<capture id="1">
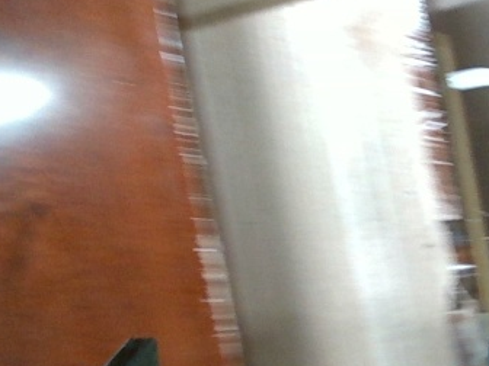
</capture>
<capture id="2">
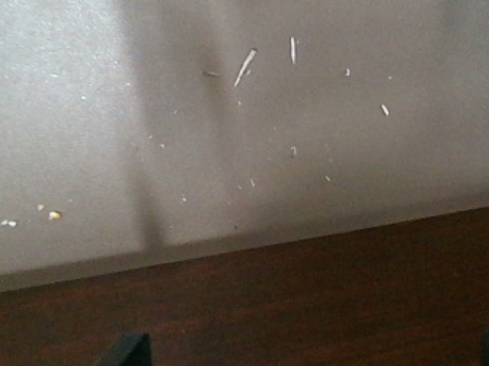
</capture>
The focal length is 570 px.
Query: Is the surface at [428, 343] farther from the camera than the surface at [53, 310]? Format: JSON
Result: {"result": false}
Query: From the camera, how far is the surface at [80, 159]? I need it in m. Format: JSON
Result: {"result_m": 0.247}
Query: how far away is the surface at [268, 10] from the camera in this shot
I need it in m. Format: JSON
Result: {"result_m": 0.223}
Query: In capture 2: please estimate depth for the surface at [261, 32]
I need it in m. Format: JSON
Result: {"result_m": 0.227}
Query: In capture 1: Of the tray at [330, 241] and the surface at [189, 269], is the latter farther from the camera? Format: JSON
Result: {"result": false}
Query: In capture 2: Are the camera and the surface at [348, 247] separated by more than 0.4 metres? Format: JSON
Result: {"result": false}
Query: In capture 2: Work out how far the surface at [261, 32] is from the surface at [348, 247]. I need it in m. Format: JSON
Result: {"result_m": 0.102}
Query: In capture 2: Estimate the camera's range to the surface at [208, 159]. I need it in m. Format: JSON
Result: {"result_m": 0.252}
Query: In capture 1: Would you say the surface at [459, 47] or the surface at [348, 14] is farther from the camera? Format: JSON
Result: {"result": "surface at [459, 47]"}
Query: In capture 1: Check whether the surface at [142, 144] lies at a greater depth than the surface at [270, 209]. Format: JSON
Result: {"result": false}
